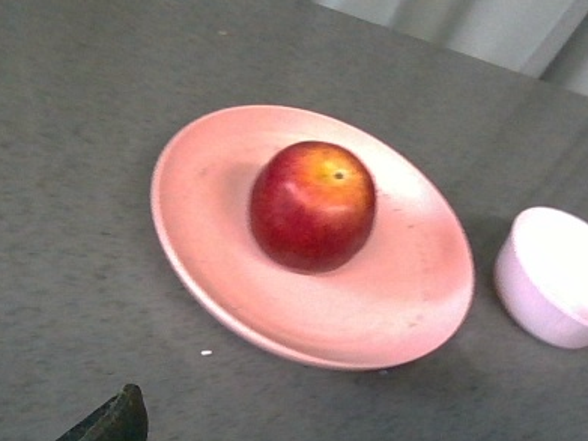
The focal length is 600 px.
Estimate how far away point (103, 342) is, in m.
0.307
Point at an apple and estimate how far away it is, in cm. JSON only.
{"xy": [313, 194], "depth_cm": 34.1}
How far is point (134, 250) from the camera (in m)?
0.350
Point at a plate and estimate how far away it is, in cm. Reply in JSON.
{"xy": [390, 306], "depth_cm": 39.8}
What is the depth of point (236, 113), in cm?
42.4
